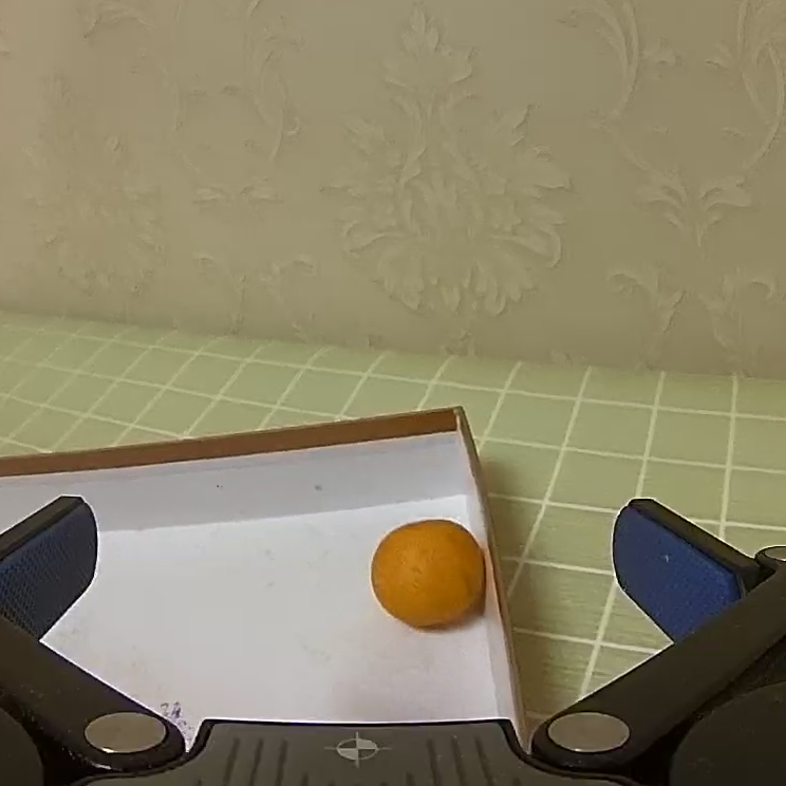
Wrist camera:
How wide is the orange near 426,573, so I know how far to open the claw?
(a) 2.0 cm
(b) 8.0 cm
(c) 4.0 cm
c
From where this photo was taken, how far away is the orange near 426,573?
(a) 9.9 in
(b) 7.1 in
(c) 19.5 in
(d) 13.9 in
a
